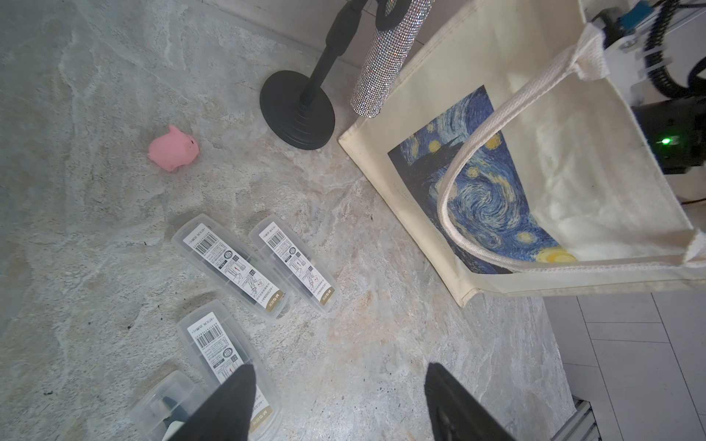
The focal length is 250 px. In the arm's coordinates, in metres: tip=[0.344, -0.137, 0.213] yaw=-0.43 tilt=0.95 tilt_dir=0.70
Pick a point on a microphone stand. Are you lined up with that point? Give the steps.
Microphone stand: at (298, 110)
Going straight down, the gripper lands at: (246, 346)
Gap right in the image ≈ 0.029 m
Gap up in the image ≈ 0.285 m
Image right, in the arm's axes = (cos(yaw), sin(yaw)) = (cos(-0.43), sin(-0.43)) = (0.909, -0.417)
Image up, in the arm's axes = (-sin(yaw), cos(yaw)) = (0.417, 0.909)
Move = gap right · image right + gap up · image up = 0.029 · (0.909, -0.417) + 0.285 · (0.417, 0.909) = (0.145, 0.247) m
Goal = tip + move = (0.344, -0.137) + (0.145, 0.247) = (0.489, 0.110) m
Distance to move = √(0.145² + 0.247²) = 0.286 m
Lined up (within 0.02 m)? 0.286 ≥ 0.02, so no
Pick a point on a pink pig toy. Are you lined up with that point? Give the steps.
Pink pig toy: at (174, 148)
Going straight down, the gripper lands at: (246, 346)
Gap right in the image ≈ -0.095 m
Gap up in the image ≈ 0.173 m
Image right, in the arm's axes = (cos(yaw), sin(yaw)) = (cos(-0.43), sin(-0.43)) = (0.909, -0.417)
Image up, in the arm's axes = (-sin(yaw), cos(yaw)) = (0.417, 0.909)
Move = gap right · image right + gap up · image up = -0.095 · (0.909, -0.417) + 0.173 · (0.417, 0.909) = (-0.014, 0.197) m
Goal = tip + move = (0.344, -0.137) + (-0.014, 0.197) = (0.330, 0.060) m
Distance to move = √((-0.014)² + 0.197²) = 0.197 m
Lined up (within 0.02 m)? 0.197 ≥ 0.02, so no
